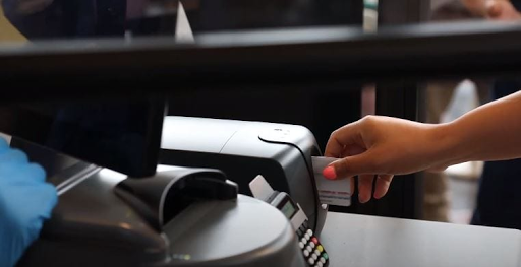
- What's the as-the-crow-flies distance from the surface at <213, 137> to the surface at <55, 13>?
- About 10.2 inches.
- From the camera's viewpoint, is the credit card at <331, 186> closer in than the surface at <200, 73>? Reply YES or NO.
- NO.
- In this picture, how far from the camera is the surface at <213, 137>?
- About 50.6 inches.
- What distance is the black scanner device at <248, 154> from the camera at?
- About 48.7 inches.
- Less than 97 inches between the lens and the surface at <55, 13>? Reply YES or NO.
- YES.
- Tell me how far into the scene the surface at <92, 12> sits, measured from the camera.
- About 43.6 inches.
